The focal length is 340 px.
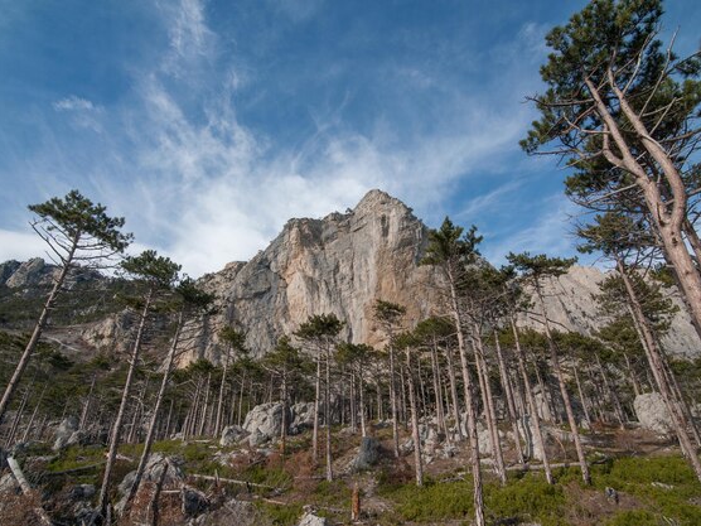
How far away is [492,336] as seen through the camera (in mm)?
28420

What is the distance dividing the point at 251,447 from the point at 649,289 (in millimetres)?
29934

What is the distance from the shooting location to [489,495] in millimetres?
14884

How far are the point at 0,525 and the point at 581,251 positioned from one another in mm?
19407

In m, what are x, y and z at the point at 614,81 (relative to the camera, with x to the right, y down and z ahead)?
(7.51, -5.16, 9.63)

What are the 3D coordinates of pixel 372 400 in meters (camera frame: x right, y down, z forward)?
(3.84, 24.13, 59.06)

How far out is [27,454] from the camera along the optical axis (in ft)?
86.4

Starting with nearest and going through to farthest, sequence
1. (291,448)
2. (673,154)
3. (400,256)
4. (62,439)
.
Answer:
(673,154) → (291,448) → (62,439) → (400,256)

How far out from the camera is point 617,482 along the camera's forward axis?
48.1 ft

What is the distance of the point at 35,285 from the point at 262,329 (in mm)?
66862

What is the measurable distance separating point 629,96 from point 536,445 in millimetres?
19798

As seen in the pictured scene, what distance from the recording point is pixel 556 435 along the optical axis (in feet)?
75.7

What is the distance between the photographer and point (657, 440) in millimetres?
24254

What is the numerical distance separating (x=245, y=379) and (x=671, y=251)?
45740 millimetres

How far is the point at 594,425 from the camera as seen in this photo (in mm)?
33432

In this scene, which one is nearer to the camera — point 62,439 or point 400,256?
point 62,439

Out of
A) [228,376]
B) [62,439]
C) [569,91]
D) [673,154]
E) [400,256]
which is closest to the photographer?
[673,154]

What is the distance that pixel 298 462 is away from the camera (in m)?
22.7

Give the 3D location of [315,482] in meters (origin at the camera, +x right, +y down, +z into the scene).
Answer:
(-2.01, 12.70, 19.47)

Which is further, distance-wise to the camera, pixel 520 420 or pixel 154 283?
pixel 520 420

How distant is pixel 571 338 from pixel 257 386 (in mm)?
40293

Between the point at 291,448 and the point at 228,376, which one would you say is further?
the point at 228,376

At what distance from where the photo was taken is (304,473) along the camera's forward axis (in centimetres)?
2104
